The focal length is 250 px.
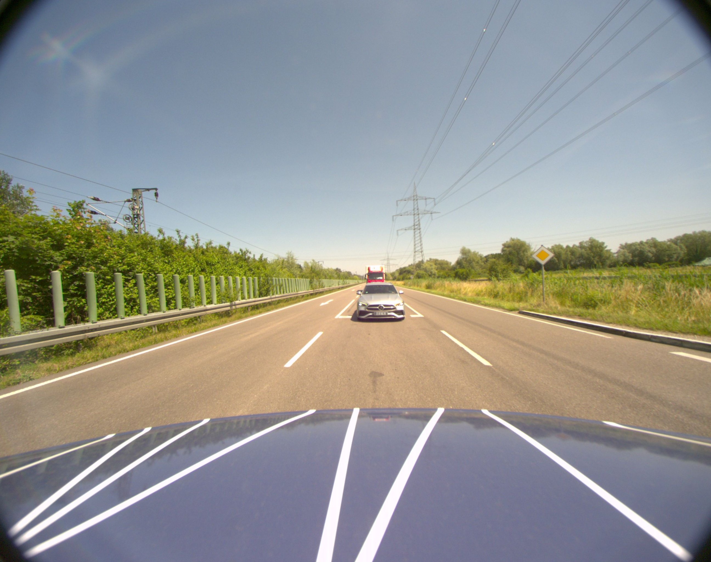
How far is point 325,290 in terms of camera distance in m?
35.5

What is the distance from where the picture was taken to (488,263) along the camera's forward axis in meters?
35.9

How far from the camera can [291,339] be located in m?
7.40

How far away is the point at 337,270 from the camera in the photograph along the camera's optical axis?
71.2 m

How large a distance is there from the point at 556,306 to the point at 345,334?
33.7 feet

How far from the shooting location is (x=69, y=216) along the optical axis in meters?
8.86

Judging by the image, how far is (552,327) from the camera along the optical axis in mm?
8229

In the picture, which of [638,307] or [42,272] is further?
[638,307]

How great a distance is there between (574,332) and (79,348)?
12768 mm

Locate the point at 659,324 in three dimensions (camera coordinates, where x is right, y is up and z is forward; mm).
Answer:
(8891, -1185, 7332)

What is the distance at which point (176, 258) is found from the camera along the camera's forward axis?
41.6ft

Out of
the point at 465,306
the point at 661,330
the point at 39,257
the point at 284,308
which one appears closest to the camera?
the point at 661,330

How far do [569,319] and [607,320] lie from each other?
96 cm

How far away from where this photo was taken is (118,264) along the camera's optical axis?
9.17 meters

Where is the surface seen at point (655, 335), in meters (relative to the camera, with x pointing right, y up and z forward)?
(7.21, -1.25, 6.03)

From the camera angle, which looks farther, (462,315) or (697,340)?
(462,315)

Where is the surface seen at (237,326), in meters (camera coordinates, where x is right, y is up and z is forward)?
(-4.70, -1.66, 9.84)

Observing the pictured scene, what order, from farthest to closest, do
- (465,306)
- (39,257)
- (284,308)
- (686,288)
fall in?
(284,308) → (465,306) → (686,288) → (39,257)

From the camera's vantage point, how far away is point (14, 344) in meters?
4.58

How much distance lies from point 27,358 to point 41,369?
1.89 feet

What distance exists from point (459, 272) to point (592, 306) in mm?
39319

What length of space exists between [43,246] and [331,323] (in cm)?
872
